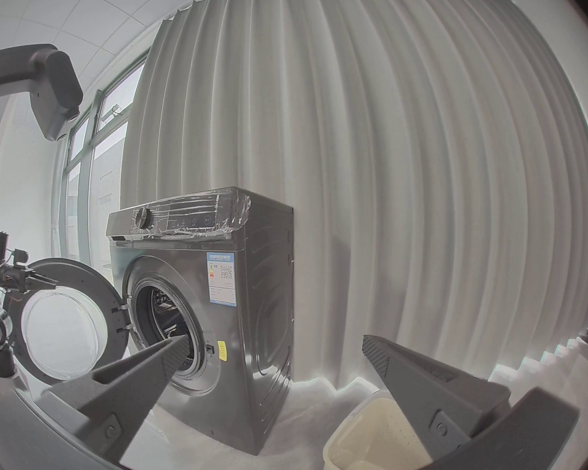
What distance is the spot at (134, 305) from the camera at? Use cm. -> Around 47.1 centimetres
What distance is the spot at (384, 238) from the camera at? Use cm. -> Around 71.2 centimetres
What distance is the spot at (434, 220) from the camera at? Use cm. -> Around 64.3 centimetres
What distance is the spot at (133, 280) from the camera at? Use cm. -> Around 46.7 centimetres
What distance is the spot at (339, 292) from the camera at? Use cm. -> Around 73.4 centimetres
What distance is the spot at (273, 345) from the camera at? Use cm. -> Around 51.8 centimetres
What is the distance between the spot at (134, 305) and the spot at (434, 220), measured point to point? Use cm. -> Around 111.4 centimetres
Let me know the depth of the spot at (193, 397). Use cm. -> Around 41.8 centimetres
